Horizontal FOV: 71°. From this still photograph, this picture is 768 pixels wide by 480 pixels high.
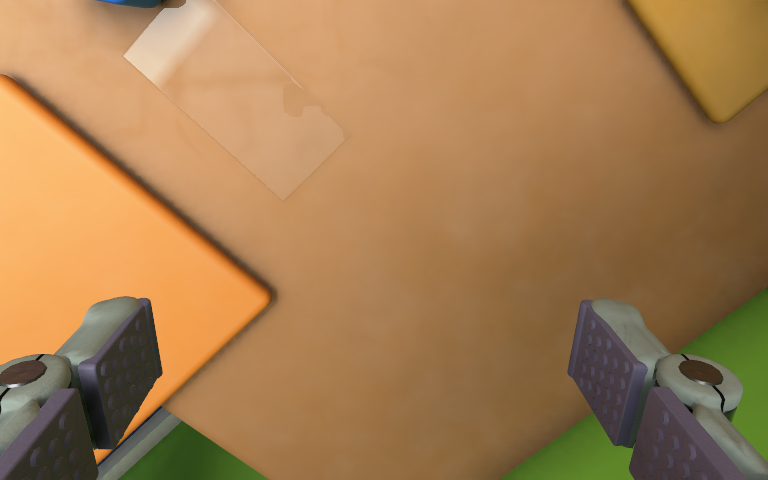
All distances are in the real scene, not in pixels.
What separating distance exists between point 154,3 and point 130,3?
2.5cm

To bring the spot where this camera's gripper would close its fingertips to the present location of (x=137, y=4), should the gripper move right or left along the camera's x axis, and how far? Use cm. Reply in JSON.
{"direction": "left", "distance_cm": 11.5}

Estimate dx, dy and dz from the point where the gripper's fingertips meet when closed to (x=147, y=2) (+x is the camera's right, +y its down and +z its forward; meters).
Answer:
(-0.113, -0.142, 0.127)

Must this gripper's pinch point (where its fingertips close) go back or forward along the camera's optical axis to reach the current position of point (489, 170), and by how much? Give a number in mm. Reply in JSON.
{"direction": "forward", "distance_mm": 195}

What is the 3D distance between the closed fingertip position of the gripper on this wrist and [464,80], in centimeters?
21.5

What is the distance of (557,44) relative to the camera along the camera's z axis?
0.306 metres

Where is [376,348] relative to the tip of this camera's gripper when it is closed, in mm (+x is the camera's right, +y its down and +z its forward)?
(-1, 53, 240)

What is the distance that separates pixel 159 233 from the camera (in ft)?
1.054

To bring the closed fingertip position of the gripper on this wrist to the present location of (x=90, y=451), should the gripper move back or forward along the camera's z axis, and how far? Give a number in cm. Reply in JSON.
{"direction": "back", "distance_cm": 3.4}

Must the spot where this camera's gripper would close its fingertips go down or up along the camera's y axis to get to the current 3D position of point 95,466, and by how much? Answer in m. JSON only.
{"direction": "down", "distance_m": 0.021}

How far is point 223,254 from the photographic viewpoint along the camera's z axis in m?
0.336

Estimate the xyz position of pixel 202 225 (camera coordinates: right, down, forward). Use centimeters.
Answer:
(-11.4, -0.9, 33.6)

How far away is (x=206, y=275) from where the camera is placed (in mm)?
333

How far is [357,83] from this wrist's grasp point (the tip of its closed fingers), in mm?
206

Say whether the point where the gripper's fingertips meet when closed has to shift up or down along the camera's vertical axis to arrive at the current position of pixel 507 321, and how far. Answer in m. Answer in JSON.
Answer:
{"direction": "down", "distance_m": 0.033}

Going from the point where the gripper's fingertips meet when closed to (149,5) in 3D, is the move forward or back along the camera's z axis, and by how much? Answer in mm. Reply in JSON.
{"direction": "forward", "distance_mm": 133}

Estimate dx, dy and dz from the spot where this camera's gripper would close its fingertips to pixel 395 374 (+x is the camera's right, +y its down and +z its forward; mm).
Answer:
(12, 73, 250)

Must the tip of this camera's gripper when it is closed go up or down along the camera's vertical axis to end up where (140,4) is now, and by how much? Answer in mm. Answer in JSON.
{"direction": "up", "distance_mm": 139}
